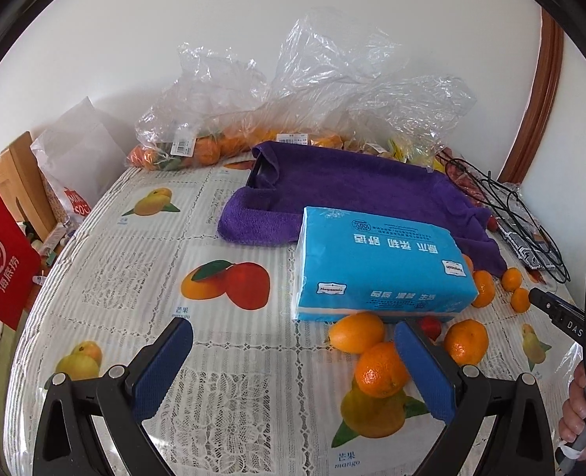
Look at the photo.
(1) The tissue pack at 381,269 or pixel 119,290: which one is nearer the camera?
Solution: The tissue pack at 381,269
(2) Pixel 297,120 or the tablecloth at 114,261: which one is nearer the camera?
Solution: The tablecloth at 114,261
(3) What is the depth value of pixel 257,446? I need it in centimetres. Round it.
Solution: 11 cm
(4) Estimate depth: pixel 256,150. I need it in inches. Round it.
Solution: 15 in
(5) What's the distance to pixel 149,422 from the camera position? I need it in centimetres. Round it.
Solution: 11 cm
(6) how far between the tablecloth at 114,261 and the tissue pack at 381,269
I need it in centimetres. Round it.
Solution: 26 cm
